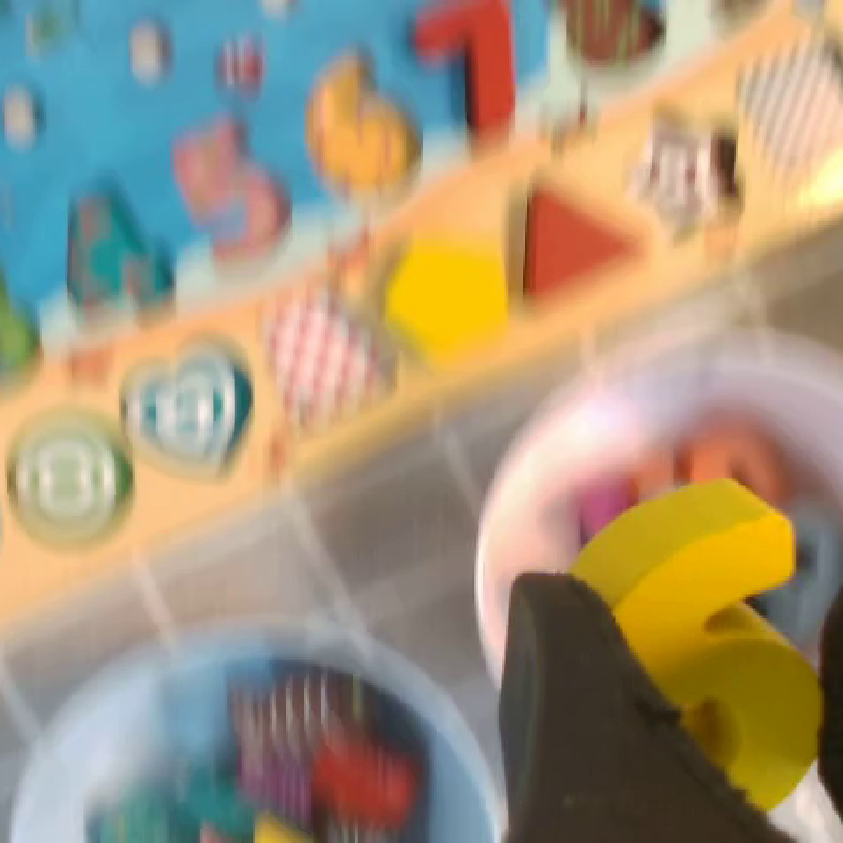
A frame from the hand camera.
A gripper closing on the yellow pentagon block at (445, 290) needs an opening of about 3.3 centimeters.
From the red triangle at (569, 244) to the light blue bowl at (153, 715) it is 17.7 centimeters.
